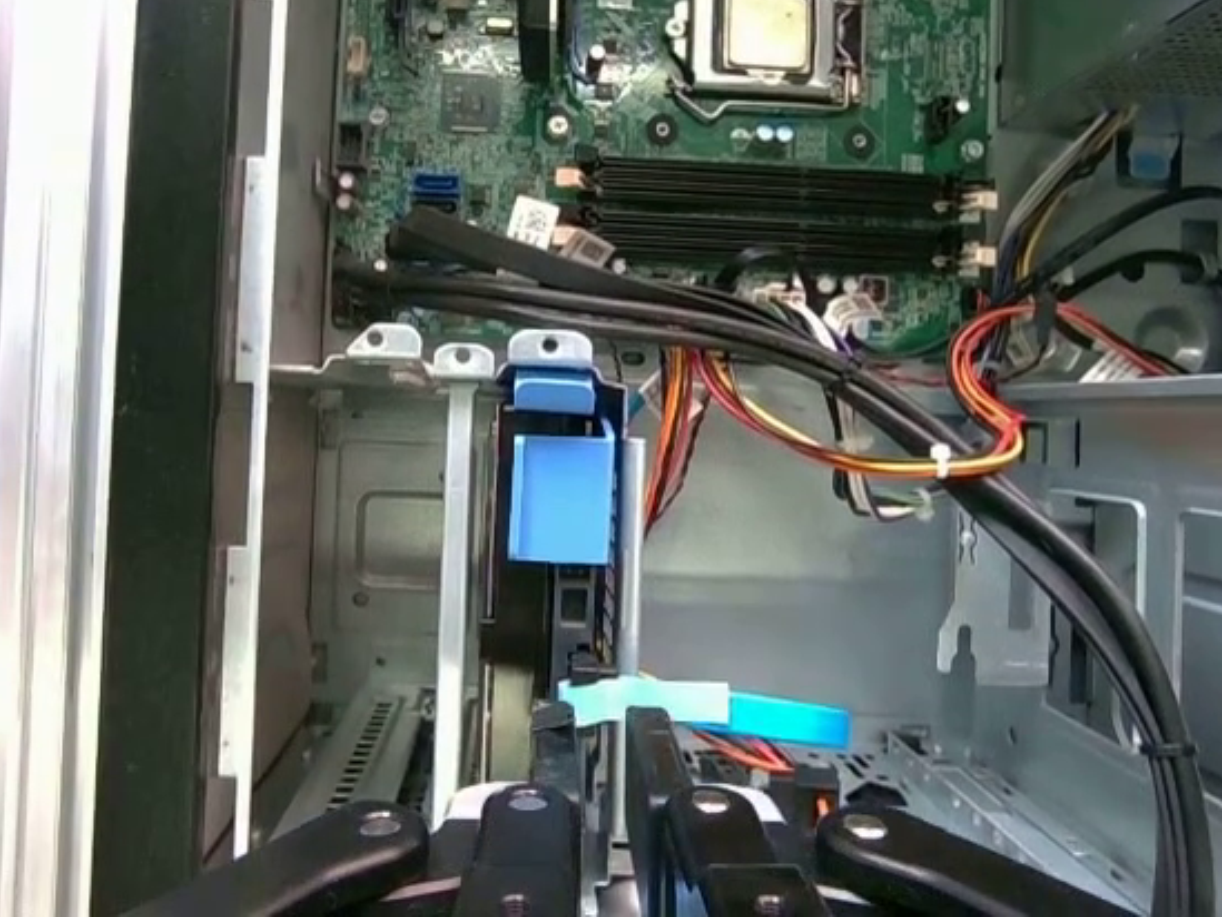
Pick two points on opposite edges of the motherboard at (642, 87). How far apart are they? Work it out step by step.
Real size ≈ 24.4 cm
Edges: (341, 77), (988, 100)
Size in pixels = sqrt((988 - 341)^2 + (100 - 77)^2) = 647 px
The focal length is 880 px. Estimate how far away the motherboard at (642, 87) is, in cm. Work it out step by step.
Depth = focal length * real size / size in pixels = 880 * 24.4 / 647 = 33.2 cm
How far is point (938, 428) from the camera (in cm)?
25.2
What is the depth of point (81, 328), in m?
0.33
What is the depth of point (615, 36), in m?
0.33
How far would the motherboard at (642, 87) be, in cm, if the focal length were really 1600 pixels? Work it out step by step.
Depth = focal length * real size / size in pixels = 1600 * 24.4 / 647 = 60.3 cm
